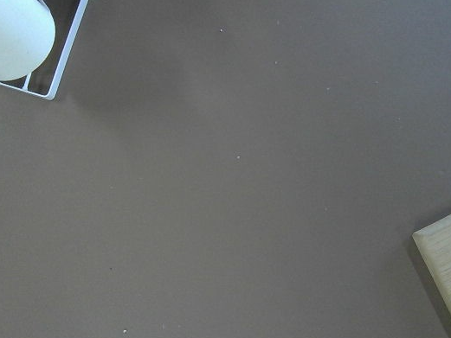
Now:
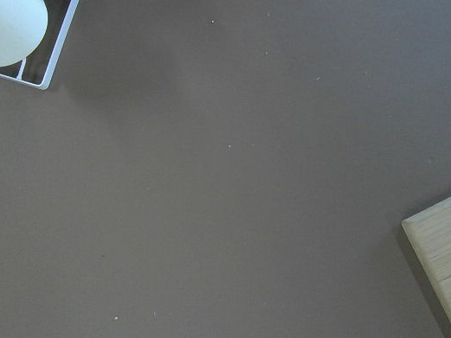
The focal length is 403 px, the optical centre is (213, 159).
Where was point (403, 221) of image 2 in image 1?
[414, 234]
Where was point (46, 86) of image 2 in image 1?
[52, 97]
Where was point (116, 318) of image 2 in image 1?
[125, 331]
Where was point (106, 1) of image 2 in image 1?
[113, 9]
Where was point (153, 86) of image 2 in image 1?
[161, 95]
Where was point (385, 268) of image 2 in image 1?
[396, 281]
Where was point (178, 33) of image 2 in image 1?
[186, 41]
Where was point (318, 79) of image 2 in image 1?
[328, 88]
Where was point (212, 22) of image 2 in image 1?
[221, 30]
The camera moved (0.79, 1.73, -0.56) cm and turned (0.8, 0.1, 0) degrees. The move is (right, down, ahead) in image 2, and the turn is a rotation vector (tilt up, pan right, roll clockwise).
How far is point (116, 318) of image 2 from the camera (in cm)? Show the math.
Same point in image 1: (125, 331)
Lens distortion: small
With the camera's turn undone = (125, 331) rotated by (-0.8, -0.1, 0) degrees = (124, 338)
Parallax in y = 338 − 318 = 20 px
Pixels from centre = 338 − 159 = 179 px
Depth = (focal length × move down − pixels from centre × move ahead) / parallax = (403 × 1.73 − 179 × (-0.56)) / 20 = (697.19 − (-100.24)) / 20 = 797.43 / 20 = 39.9 cm
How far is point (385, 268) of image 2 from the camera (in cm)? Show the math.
Same point in image 1: (396, 281)
Lens distortion: small
With the camera's turn undone = (396, 281) rotated by (-0.8, -0.1, 0) degrees = (396, 287)
Parallax in y = 287 − 268 = 19 px
Pixels from centre = 287 − 159 = 128 px
Depth = (focal length × move down − pixels from centre × move ahead) / parallax = (403 × 1.73 − 128 × (-0.56)) / 19 = (697.19 − (-71.68)) / 19 = 768.87 / 19 = 40.5 cm
